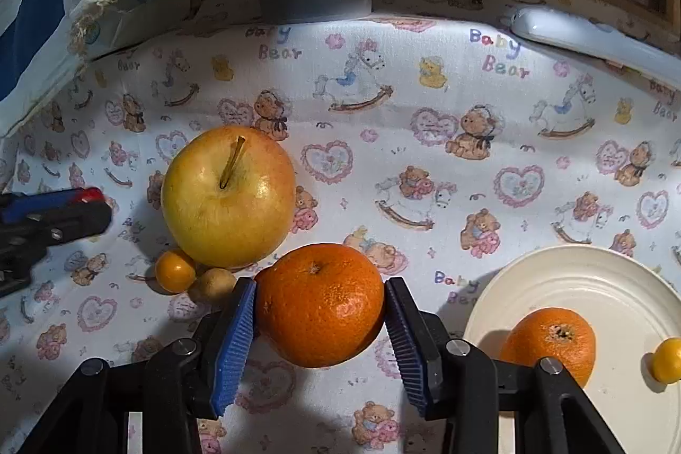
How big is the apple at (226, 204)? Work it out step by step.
True size: about 8.4 cm
Endpoints: (223, 268), (232, 125)
Size in the image = sqrt((232 - 223)^2 + (268 - 125)^2) = 143 px
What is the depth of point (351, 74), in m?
0.177
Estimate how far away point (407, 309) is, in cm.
9.7
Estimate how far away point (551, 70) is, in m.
0.137
